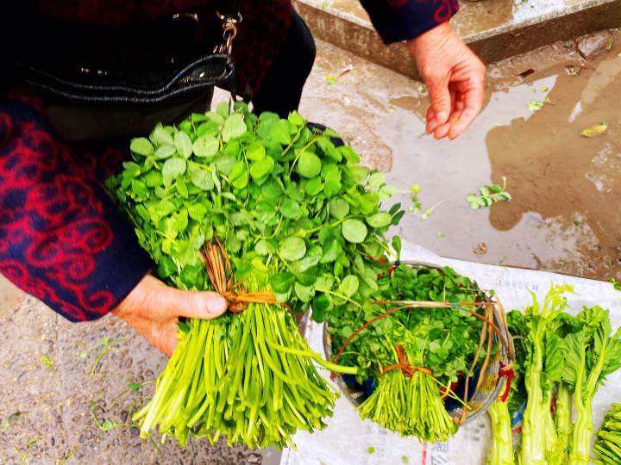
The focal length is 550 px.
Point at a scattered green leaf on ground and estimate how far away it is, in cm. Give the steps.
Position in the image: (489, 195)
Edges: (468, 203), (505, 189)
Apparent span = sqrt((505 - 468)^2 + (203 - 189)^2) = 40 px
True span: about 7.0 cm
Distance from the camera = focal length * true span / apparent span = 550 * 7.0 / 40 = 96.2 cm
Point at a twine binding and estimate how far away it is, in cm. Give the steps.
Position in the image: (228, 281)
Edges: (203, 252), (288, 309)
Apparent span = sqrt((288 - 203)^2 + (309 - 252)^2) = 102 px
True span: about 8.5 cm
Distance from the camera = focal length * true span / apparent span = 550 * 8.5 / 102 = 45.8 cm
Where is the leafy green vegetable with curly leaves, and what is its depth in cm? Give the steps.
Position in the image: (268, 248)
Edges: (245, 442), (263, 114)
Apparent span = sqrt((263 - 245)^2 + (442 - 114)^2) = 328 px
True span: about 26.9 cm
Distance from the camera = focal length * true span / apparent span = 550 * 26.9 / 328 = 45.1 cm
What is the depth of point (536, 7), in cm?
115.5
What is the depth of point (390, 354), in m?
0.597
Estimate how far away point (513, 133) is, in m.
1.055
